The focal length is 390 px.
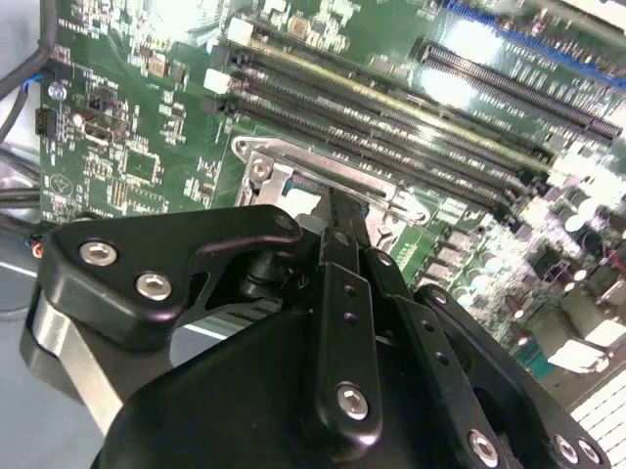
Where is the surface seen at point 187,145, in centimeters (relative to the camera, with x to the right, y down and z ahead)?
(-6.0, -4.3, 18.8)

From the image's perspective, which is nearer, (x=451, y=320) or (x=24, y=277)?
(x=451, y=320)

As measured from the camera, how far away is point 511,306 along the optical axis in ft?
0.703

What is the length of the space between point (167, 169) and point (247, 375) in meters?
0.154

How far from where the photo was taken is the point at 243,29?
0.144 m

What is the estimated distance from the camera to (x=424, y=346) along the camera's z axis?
3.34 inches

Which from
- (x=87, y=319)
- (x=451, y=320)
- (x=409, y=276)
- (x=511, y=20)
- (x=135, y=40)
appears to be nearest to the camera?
(x=87, y=319)

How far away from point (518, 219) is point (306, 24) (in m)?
0.126

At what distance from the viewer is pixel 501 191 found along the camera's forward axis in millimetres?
182

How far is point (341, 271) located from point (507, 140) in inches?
4.73

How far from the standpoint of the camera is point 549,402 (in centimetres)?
9.0

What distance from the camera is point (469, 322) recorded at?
111 mm

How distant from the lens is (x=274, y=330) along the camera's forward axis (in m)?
0.080

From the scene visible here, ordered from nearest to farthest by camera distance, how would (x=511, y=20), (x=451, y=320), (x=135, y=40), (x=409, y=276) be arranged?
1. (x=451, y=320)
2. (x=511, y=20)
3. (x=135, y=40)
4. (x=409, y=276)

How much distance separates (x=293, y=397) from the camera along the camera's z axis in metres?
0.067

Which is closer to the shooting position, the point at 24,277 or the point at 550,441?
the point at 550,441

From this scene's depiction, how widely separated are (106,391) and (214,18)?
15.0cm

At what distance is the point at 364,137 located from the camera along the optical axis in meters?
0.176

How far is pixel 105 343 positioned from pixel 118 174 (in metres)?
0.155

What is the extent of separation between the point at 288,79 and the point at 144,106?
70 mm

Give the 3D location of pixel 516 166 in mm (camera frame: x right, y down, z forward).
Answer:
(94, -30, 176)

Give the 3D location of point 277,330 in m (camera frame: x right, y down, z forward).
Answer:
(-0.007, 0.020, 0.080)
